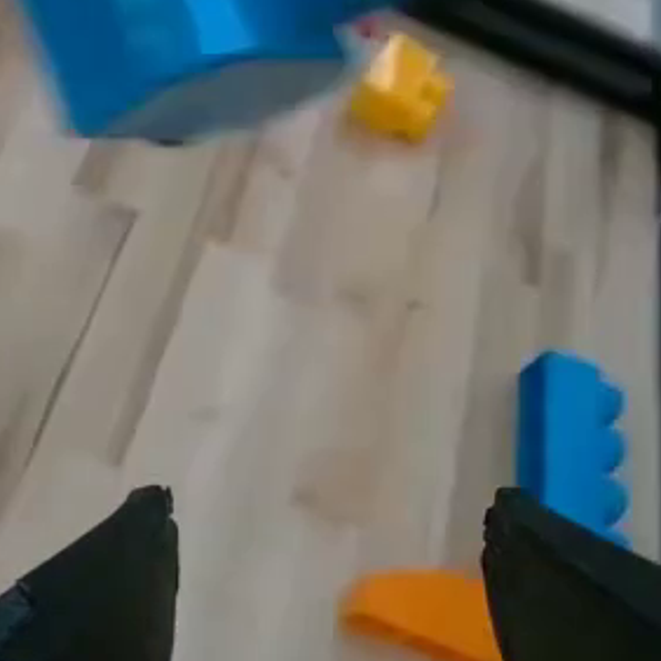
Of the blue block near (568, 397) and the yellow plastic block near (401, 97), how many sit further left in the photo than the yellow plastic block near (401, 97): none or one? Answer: None.
If a flashlight at the blue block near (568, 397) were aimed straight at the yellow plastic block near (401, 97), which way across the photo would its beam point, right or left? Answer: Left.
Measuring distance in pixels from the image's bottom edge, which of the orange block near (416, 608) or the yellow plastic block near (401, 97) is farther? Answer: The yellow plastic block.
